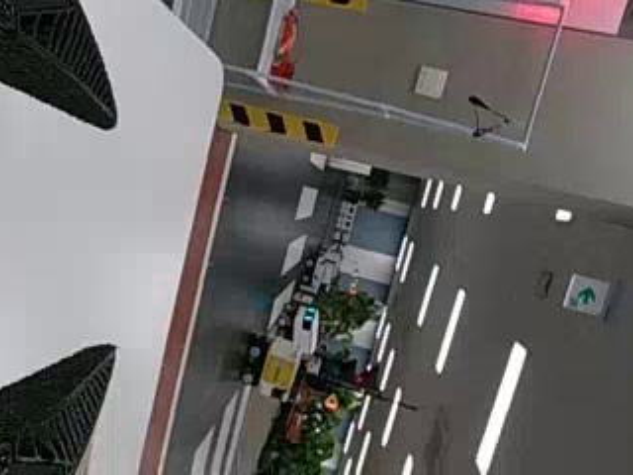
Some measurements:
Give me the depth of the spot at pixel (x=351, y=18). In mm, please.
2007 mm.

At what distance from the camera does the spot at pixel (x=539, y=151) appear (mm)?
1946 mm.

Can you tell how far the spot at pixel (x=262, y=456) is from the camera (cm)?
1029.1 cm.

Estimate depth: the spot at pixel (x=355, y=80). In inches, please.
79.8 in.

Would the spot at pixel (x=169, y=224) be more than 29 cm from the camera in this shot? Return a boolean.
True

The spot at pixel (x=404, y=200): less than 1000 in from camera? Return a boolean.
True

